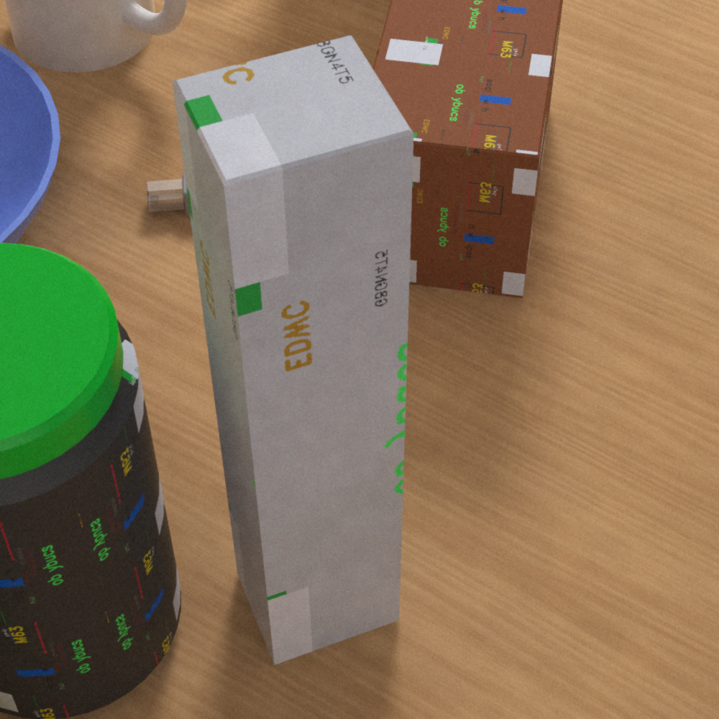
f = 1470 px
the box @ [472, 131] observed depth	53.8 cm
the spot at [101, 397] or the spot at [421, 679] farther away	the spot at [421, 679]
less depth (the spot at [338, 147] vs the spot at [141, 275])	the spot at [338, 147]
farther target (the spot at [218, 487], the spot at [317, 446])	the spot at [218, 487]
measured depth of the spot at [414, 254]	57.9 cm
range the box @ [472, 131] to the spot at [141, 275]	15.1 cm
